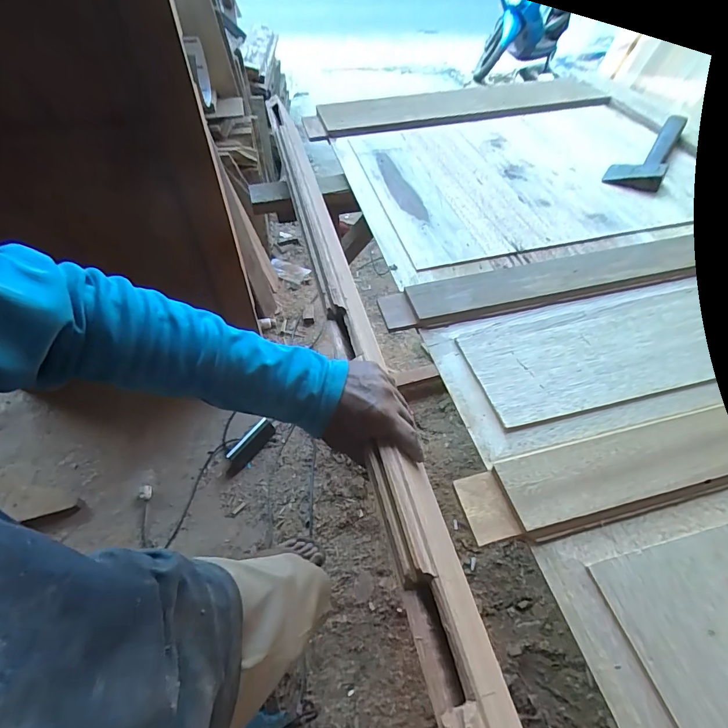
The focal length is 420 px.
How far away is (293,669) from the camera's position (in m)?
1.068

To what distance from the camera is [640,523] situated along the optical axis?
460 millimetres

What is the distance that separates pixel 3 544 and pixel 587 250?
879 mm

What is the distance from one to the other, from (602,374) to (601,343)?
6.1 centimetres

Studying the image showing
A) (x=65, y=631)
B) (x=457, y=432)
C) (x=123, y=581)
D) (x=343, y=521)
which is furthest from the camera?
(x=457, y=432)

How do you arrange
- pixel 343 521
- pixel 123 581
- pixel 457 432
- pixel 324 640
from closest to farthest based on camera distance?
pixel 123 581 < pixel 324 640 < pixel 343 521 < pixel 457 432

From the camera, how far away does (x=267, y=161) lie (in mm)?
2357

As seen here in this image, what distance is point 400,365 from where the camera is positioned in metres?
1.689

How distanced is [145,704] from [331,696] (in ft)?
2.932

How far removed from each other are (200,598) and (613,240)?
88.5 centimetres

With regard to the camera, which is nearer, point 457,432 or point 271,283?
point 457,432

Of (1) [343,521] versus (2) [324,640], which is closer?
(2) [324,640]

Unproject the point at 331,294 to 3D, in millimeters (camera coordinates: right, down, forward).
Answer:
(-44, -93, 568)

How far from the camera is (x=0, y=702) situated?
0.205 metres

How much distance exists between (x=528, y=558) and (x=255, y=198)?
3.980 feet

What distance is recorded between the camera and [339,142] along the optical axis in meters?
1.167

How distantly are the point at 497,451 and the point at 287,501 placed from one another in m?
1.020

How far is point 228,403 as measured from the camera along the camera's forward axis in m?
0.425

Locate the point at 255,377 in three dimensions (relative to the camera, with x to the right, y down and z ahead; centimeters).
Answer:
(-10.0, 1.2, 39.3)

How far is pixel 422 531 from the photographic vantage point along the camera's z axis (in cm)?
36.3

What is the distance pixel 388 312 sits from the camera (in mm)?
681

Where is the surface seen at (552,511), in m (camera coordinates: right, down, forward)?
(0.202, 0.157, 0.453)

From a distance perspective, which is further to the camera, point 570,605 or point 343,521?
point 343,521
